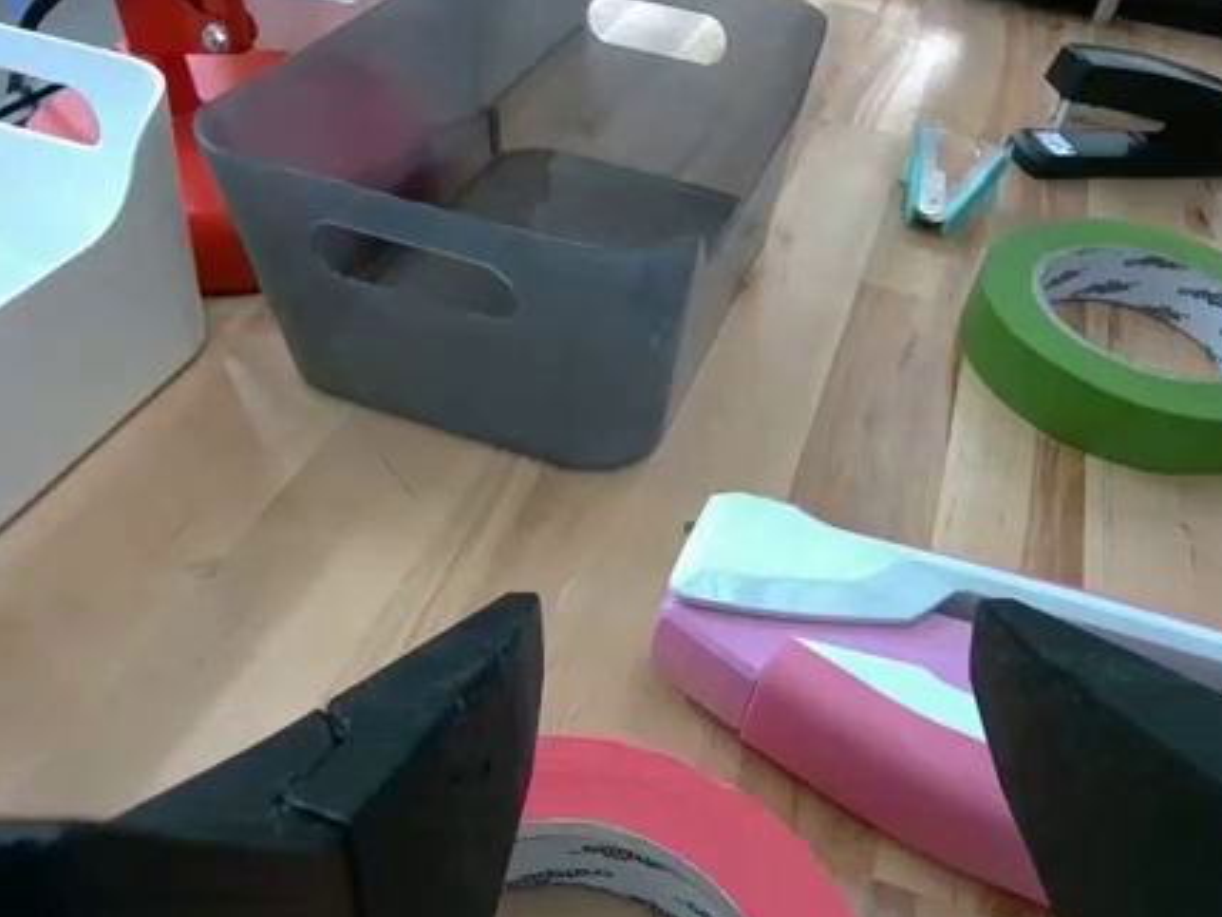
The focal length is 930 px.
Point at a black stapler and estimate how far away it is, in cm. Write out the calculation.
Location: (1206, 115)
Edge pixels: (1142, 55), (1142, 175)
Size in the image = 175 - 55 = 120 px
True size ≈ 5.5 cm
Depth = focal length · true size / size in the image = 930 · 5.5 / 120 = 42.6 cm
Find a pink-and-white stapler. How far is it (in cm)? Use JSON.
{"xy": [816, 613], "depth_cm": 20.6}
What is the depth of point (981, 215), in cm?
41.5
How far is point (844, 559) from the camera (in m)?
0.215
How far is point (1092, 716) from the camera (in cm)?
8.1
